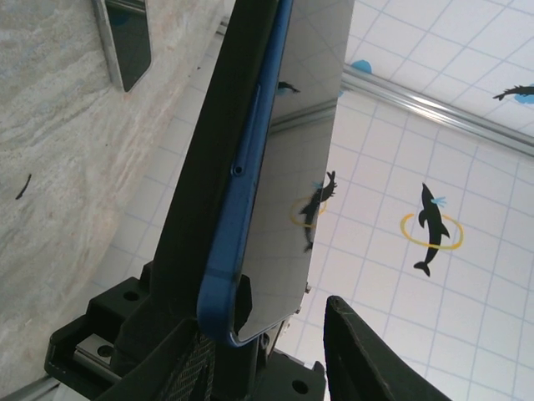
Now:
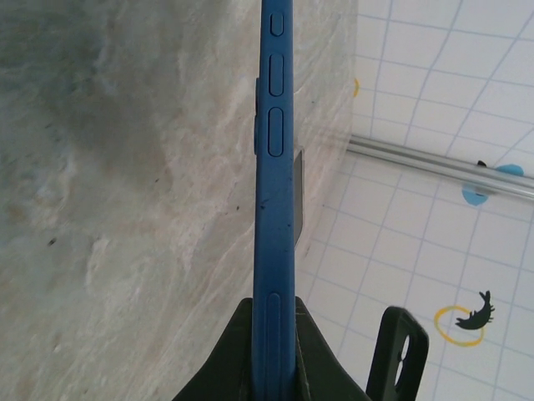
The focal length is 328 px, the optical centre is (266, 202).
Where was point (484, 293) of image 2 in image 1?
[330, 173]
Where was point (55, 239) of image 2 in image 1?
out of view
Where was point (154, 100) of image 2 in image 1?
out of view
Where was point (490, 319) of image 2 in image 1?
[332, 194]
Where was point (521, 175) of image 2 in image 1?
[370, 72]
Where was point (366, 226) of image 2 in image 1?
hidden
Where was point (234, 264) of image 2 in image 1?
[38, 20]
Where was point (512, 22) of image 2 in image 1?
out of view
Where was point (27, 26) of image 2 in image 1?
out of view
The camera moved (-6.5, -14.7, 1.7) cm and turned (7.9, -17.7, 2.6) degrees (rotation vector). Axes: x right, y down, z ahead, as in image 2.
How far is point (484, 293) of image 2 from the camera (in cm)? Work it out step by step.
In image 1: (330, 173)
Lens distortion: small
With the camera's turn undone = (330, 173) rotated by (-7.9, 17.7, -2.6) degrees = (445, 212)
Shift in y = 212 − 293 = -81 px
Pixels from centre = 212 − 202 = 10 px
Depth = (focal length × move down − pixels from centre × move ahead) / shift = (328 × (-14.7) − 10 × 1.7) / (-81) = (-4821.6 − 17) / (-81) = -4838.6 / (-81) = 59.7 cm
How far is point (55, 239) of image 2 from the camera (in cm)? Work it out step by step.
In image 1: out of view, so can't triangulate
Estimated depth ≈ 11.4 cm
